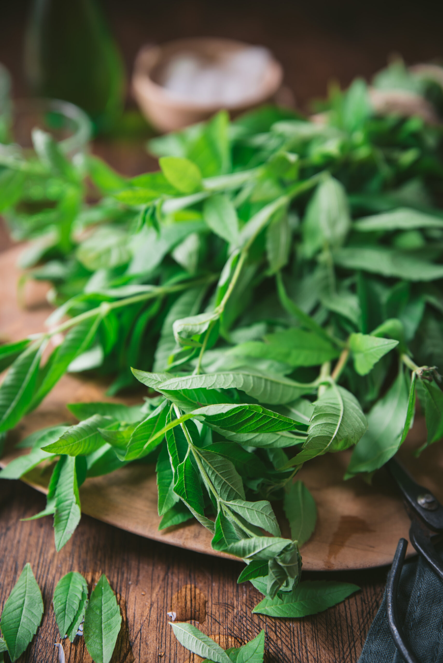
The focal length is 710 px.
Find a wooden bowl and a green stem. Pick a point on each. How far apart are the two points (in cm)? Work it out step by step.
Wooden bowl: pixel (182, 107), depth ≈ 50.4 cm
Green stem: pixel (126, 302), depth ≈ 33.8 cm
Gap in the image plane ≈ 14.7 cm
Depth gap = 50.4 - 33.8 = 16.6 cm
Straight-line distance = sqrt(gap in the image plane^2 + depth gap^2) = sqrt(14.7^2 + 16.6^2) = 22.2 cm
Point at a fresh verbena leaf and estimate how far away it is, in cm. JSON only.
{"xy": [239, 382], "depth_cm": 28.9}
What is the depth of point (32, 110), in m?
0.507
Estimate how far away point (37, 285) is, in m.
0.419
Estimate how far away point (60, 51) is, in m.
0.515
